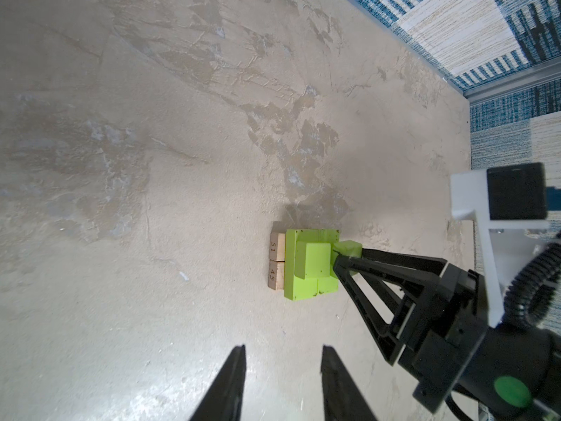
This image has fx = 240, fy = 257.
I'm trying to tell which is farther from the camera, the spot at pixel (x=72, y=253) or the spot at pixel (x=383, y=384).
the spot at pixel (x=383, y=384)
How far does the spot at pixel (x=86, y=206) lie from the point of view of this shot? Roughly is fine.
6 in
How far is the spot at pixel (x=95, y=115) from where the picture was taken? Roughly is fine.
6 in
